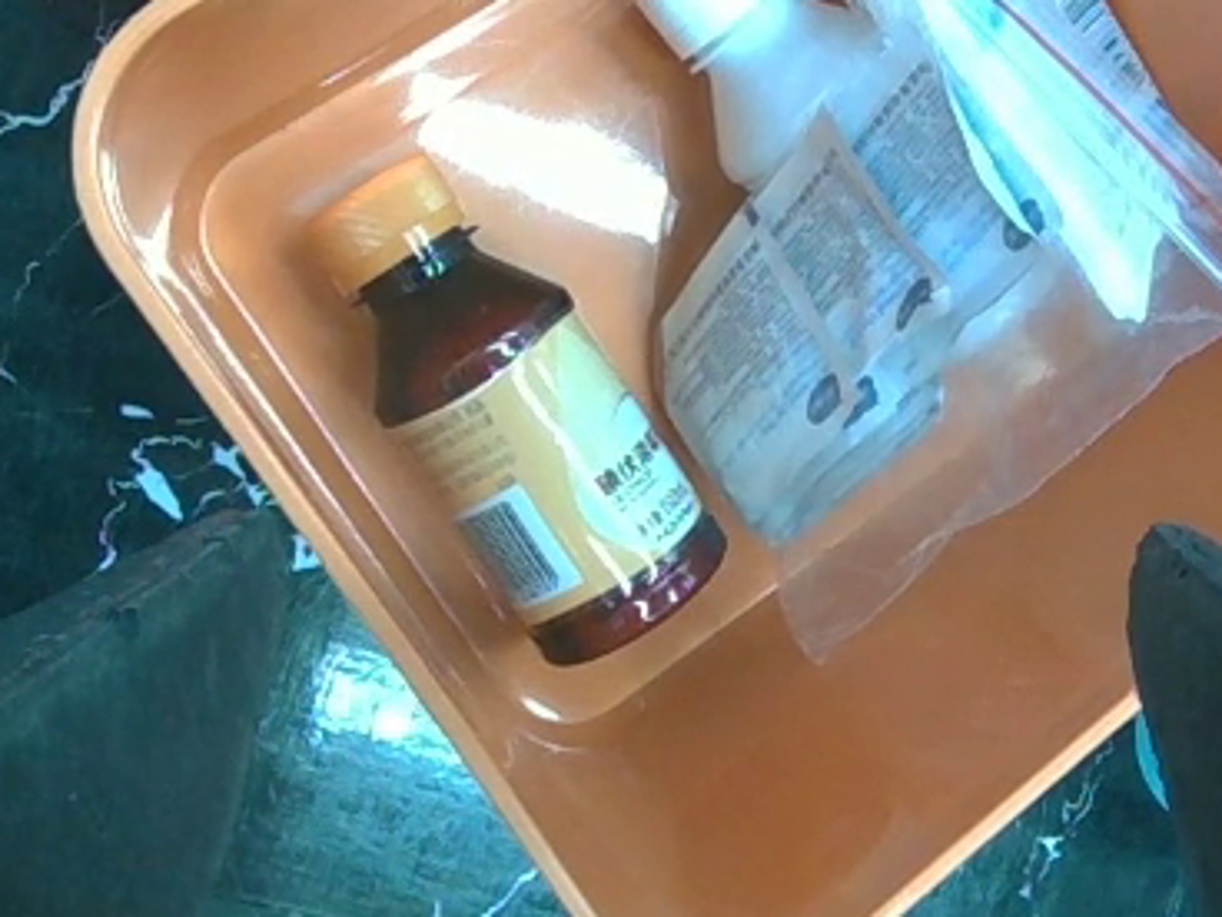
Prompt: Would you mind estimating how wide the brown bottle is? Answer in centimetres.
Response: 3.8

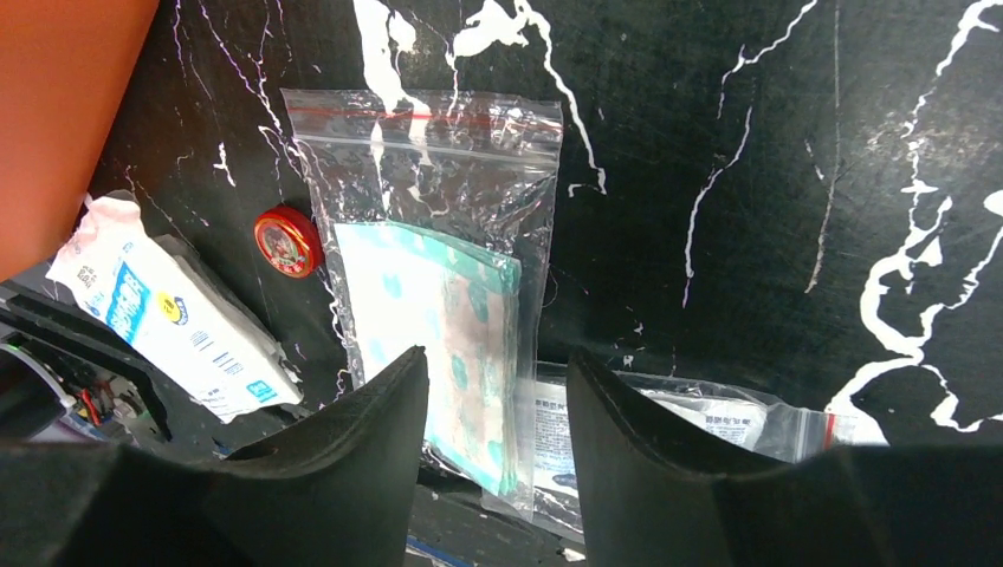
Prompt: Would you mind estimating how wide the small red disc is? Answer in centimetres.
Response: 2.5

